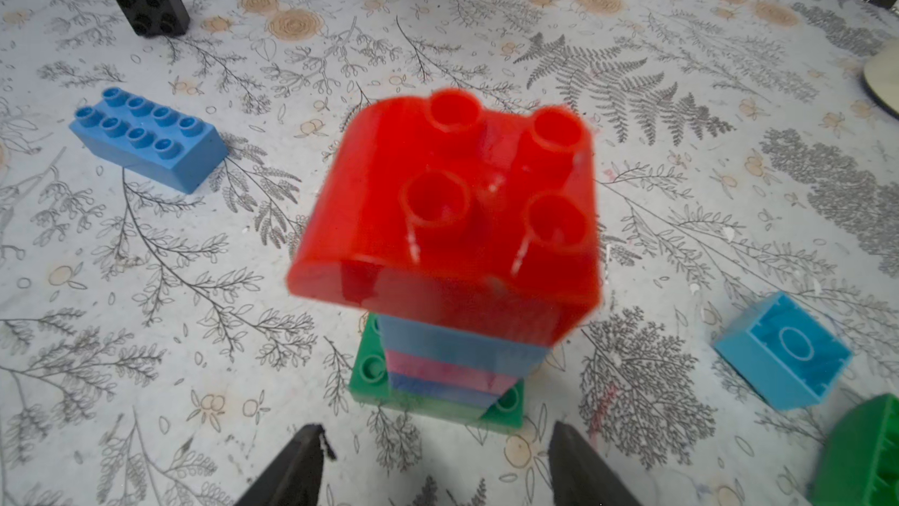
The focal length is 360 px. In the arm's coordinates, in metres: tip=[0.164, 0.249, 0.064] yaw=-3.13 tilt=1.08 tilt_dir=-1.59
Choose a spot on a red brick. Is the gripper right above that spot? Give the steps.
Red brick: at (450, 205)
Spot straight below the gripper: (429, 465)
Error right in the image ~ -0.003 m
Error up in the image ~ 0.019 m
Image right, in the arm's axes = (cos(yaw), sin(yaw)) = (cos(-3.13), sin(-3.13)) = (-1.000, -0.012)
Image up, in the arm's axes = (-sin(yaw), cos(yaw)) = (0.012, -1.000)
Move = error right * image right + error up * image up = -0.003 * (-1.000, -0.012) + 0.019 * (0.012, -1.000) = (0.003, -0.019) m
New position = tip + move = (0.164, 0.249) + (0.003, -0.019) = (0.167, 0.230) m
Distance to move = sqrt(0.003**2 + (-0.019)**2) = 0.019 m
Lined up (within 0.02 m)? 0.019 < 0.02, so yes
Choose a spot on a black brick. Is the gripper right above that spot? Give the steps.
Black brick: at (150, 2)
Spot straight below the gripper: (429, 465)
Error right in the image ~ -0.191 m
Error up in the image ~ 0.241 m
Image right, in the arm's axes = (cos(yaw), sin(yaw)) = (cos(-3.13), sin(-3.13)) = (-1.000, -0.012)
Image up, in the arm's axes = (-sin(yaw), cos(yaw)) = (0.012, -1.000)
Move = error right * image right + error up * image up = -0.191 * (-1.000, -0.012) + 0.241 * (0.012, -1.000) = (0.194, -0.239) m
New position = tip + move = (0.164, 0.249) + (0.194, -0.239) = (0.358, 0.010) m
Distance to move = sqrt(0.194**2 + (-0.239)**2) = 0.308 m
Lined up (within 0.02 m)? 0.308 >= 0.02, so no
